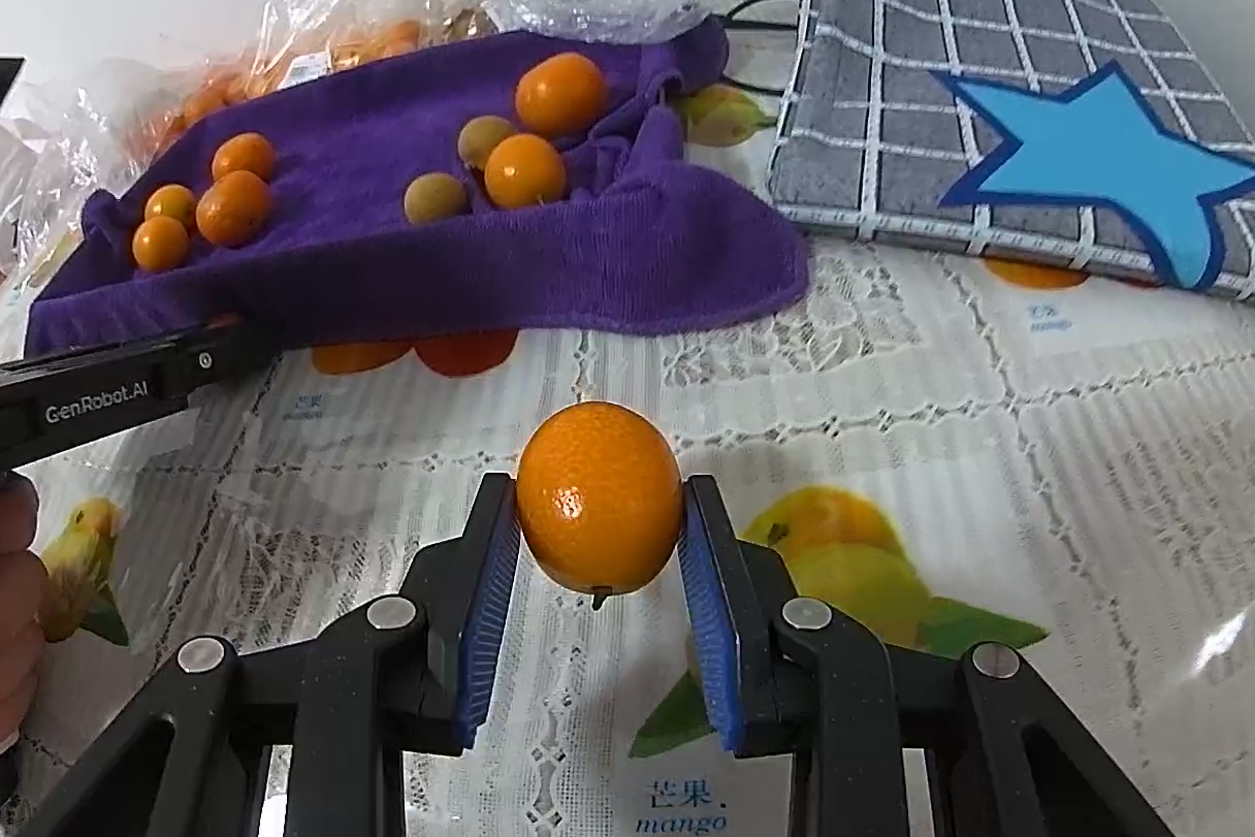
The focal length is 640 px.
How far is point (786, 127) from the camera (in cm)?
23.8
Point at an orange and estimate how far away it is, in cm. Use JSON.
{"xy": [600, 492], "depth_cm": 10.2}
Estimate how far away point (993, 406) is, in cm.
15.1
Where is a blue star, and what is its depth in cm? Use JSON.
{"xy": [1093, 142], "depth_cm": 19.1}
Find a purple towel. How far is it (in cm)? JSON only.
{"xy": [651, 246], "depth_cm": 18.4}
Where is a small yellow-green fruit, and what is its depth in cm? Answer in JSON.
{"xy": [433, 194], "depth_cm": 24.4}
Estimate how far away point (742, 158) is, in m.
0.266
